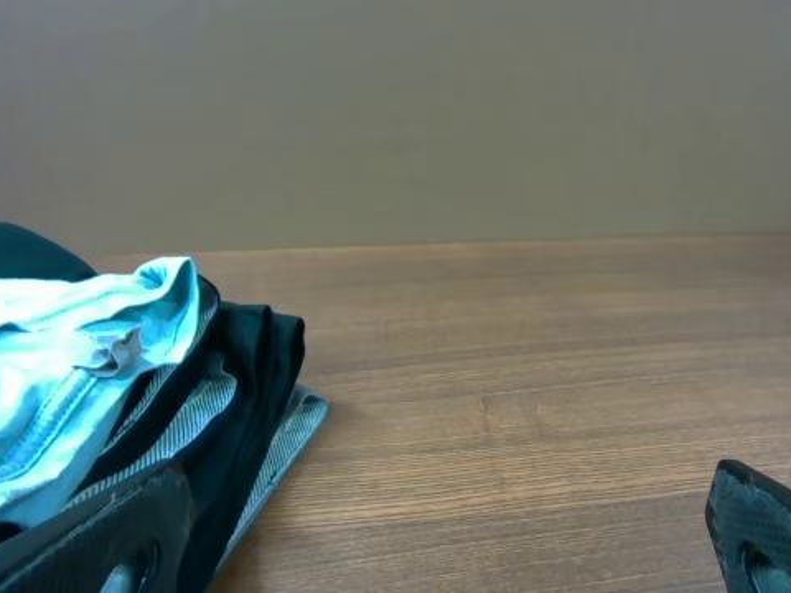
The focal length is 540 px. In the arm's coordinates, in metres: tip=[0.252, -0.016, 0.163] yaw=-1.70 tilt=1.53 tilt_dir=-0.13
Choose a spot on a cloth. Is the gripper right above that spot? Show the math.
Cloth: pixel (27, 336)
Where the gripper would land: below the image
Gap right in the image ≈ -0.182 m
Gap up in the image ≈ 0.126 m
Image right, in the arm's axes = (cos(yaw), sin(yaw)) = (cos(-1.70), sin(-1.70)) = (-0.129, -0.992)
Image up, in the arm's axes = (-sin(yaw), cos(yaw)) = (0.992, -0.129)
Move = gap right · image right + gap up · image up = -0.182 · (-0.129, -0.992) + 0.126 · (0.992, -0.129) = (0.148, 0.164) m
Goal = tip + move = (0.252, -0.016) + (0.148, 0.164) = (0.400, 0.148) m
Distance to move = √(0.148² + 0.164²) = 0.221 m
Lined up (within 0.02 m)? 0.221 ≥ 0.02, so no
